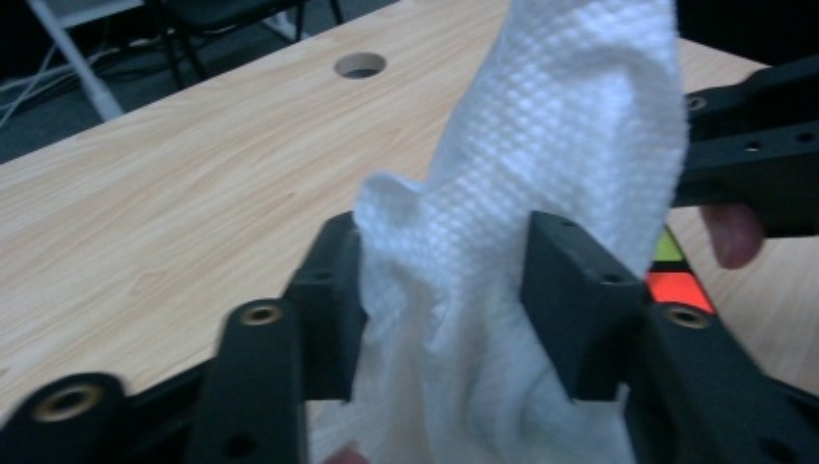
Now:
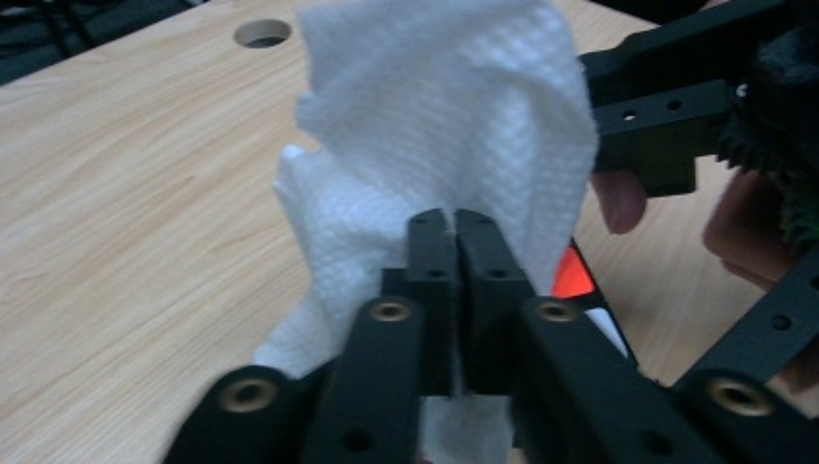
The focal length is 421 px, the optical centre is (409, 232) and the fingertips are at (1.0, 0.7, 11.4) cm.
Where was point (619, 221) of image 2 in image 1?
[731, 255]
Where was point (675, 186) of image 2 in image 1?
[796, 227]
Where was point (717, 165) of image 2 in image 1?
out of view
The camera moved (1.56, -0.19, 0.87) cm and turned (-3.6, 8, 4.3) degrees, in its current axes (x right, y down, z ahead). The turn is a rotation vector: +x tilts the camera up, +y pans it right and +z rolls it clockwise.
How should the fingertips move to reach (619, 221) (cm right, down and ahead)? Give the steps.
Match in image 1: (731, 255)
Lens distortion: small, but there's too little parallax to triangulate reliably
Depth by eye ~ 12.6 cm
Right of the camera = (x - centre x) * depth / focal length = (619 - 409) * 12.6 / 421 = 6.3 cm
Down from the camera = (y - centre y) * depth / focal length = (221 - 232) * 12.6 / 421 = -0.3 cm
From the fingertips = (right, down, depth) - fingertips = (6.3, -0.3, 12.6) - (1.0, 0.7, 11.4) = (5.3, -1.0, 1.2) cm
Between the fingers? no
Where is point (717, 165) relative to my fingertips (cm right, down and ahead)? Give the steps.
Match in image 1: out of view, so can't triangulate
Depth by eye ~ 27.7 cm
Right of the camera ~ 20.5 cm
Down from the camera ~ -4.5 cm
From the fingertips = (right, down, depth) - fingertips = (20.5, -4.5, 27.7) - (1.0, 0.7, 11.4) = (19.5, -5.2, 16.3) cm
Between the fingers? no
